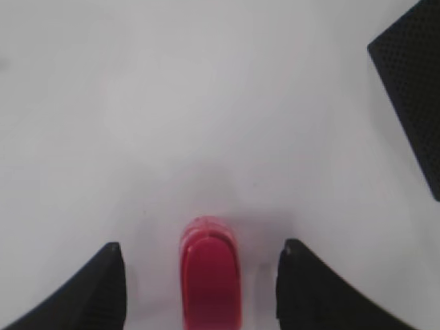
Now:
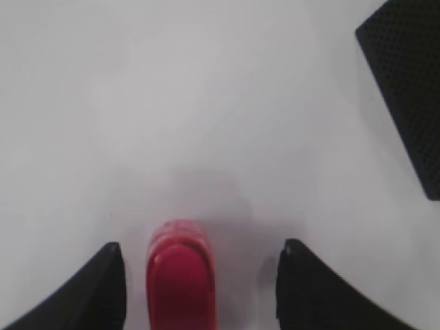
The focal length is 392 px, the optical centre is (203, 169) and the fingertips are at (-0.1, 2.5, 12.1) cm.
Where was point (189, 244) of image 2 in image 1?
[218, 236]
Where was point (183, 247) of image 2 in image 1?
[214, 239]
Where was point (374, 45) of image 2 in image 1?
[385, 59]
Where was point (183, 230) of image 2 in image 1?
[213, 224]
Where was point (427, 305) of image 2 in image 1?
[431, 299]
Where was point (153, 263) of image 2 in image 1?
[186, 252]
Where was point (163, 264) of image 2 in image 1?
[195, 254]
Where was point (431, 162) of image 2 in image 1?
[438, 167]
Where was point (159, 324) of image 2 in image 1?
[191, 308]
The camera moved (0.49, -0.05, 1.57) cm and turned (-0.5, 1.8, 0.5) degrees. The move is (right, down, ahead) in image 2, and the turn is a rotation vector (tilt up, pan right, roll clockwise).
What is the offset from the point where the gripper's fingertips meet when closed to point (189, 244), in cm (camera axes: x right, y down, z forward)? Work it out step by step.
Same point in image 1: (218, 236)
Lens distortion: small
With the camera's turn undone = (218, 236) rotated by (0.5, -1.8, -0.5) degrees = (206, 232)
Disparity in x = 206 − 189 = 17 px
Pixels from centre = 206 − 203 = 3 px
Depth = (focal length × move right − pixels from centre × move ahead) ÷ disparity = (392 × 0.49 − 3 × 1.57) ÷ 17 = (192.08 − 4.71) ÷ 17 = 187.37 ÷ 17 = 11.0 cm
Right of the camera = (x − centre x) × depth ÷ focal length = (189 − 203) × 11.0 ÷ 392 = -0.4 cm
Down from the camera = (y − centre y) × depth ÷ focal length = (244 − 169) × 11.0 ÷ 392 = 2.1 cm
Offset = (right, down, depth) − fingertips = (-0.4, 2.1, 11.0) − (-0.1, 2.5, 12.1) = (-0.3, -0.4, -1.1) cm
Between the fingers? yes
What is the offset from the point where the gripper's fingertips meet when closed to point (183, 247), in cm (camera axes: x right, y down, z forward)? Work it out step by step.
Same point in image 1: (214, 239)
Lens distortion: small
With the camera's turn undone = (214, 239) rotated by (0.5, -1.8, -0.5) degrees = (202, 235)
Disparity in x = 202 − 183 = 19 px
Pixels from centre = 202 − 203 = -1 px
Depth = (focal length × move right − pixels from centre × move ahead) ÷ disparity = (392 × 0.49 − (-1) × 1.57) ÷ 19 = (192.08 − (-1.57)) ÷ 19 = 193.65 ÷ 19 = 10.2 cm
Right of the camera = (x − centre x) × depth ÷ focal length = (183 − 203) × 10.2 ÷ 392 = -0.5 cm
Down from the camera = (y − centre y) × depth ÷ focal length = (247 − 169) × 10.2 ÷ 392 = 2.0 cm
Offset = (right, down, depth) − fingertips = (-0.5, 2.0, 10.2) − (-0.1, 2.5, 12.1) = (-0.4, -0.5, -1.9) cm
Between the fingers? maybe
